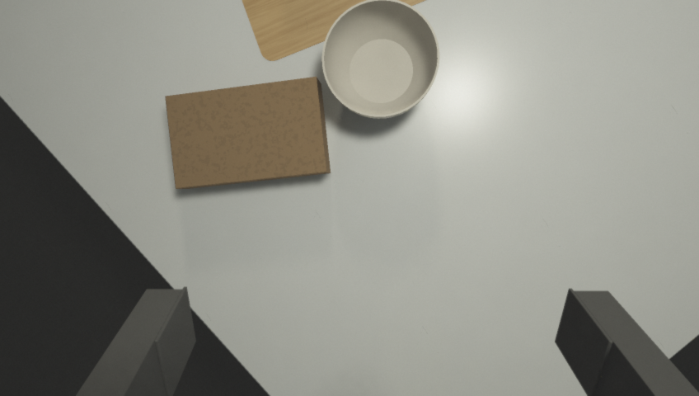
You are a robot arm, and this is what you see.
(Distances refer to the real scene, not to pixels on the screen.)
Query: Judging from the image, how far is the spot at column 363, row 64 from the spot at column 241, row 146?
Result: 14 centimeters
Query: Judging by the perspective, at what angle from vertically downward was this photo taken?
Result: 5°
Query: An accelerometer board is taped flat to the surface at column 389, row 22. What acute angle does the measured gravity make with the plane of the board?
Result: 31°
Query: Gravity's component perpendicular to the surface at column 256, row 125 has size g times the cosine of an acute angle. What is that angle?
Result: 0°
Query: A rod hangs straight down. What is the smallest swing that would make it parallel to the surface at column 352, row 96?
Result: 40°
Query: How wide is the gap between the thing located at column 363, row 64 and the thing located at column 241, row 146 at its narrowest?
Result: 1 centimeter
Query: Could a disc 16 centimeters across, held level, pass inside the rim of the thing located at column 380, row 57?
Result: Nope
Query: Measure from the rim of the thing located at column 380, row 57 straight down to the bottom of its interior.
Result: 4 centimeters
